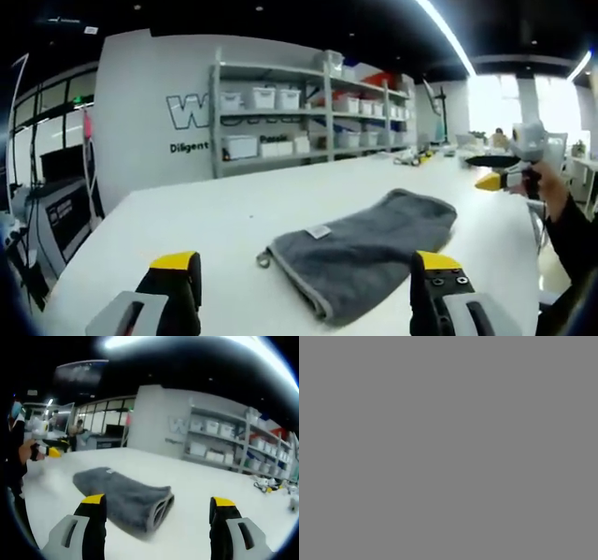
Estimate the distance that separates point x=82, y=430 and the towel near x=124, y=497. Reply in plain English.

roughly 2.91 m

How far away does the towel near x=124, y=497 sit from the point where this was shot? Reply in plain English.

About 0.23 m from the camera.

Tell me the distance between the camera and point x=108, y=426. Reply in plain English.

The depth is 3.62 m.

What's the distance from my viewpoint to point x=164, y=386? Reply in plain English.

Looks like 2.55 m.

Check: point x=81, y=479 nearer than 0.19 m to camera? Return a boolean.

False

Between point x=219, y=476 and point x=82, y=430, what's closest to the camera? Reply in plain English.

point x=219, y=476

